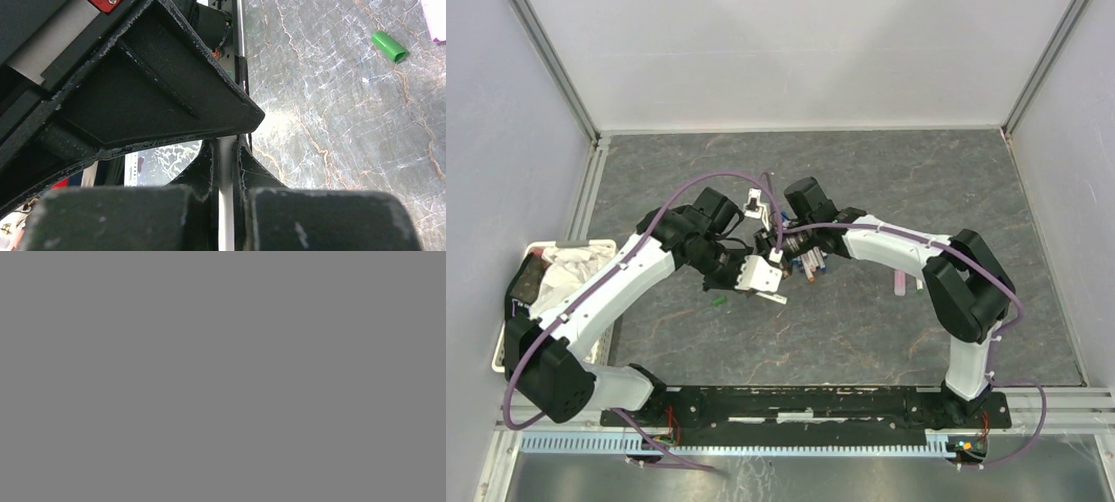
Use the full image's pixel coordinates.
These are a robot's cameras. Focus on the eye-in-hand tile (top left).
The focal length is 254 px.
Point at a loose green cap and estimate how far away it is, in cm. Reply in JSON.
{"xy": [390, 46], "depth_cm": 21.0}
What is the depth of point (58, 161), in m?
0.087
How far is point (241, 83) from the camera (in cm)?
37.5
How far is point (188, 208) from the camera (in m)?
0.036
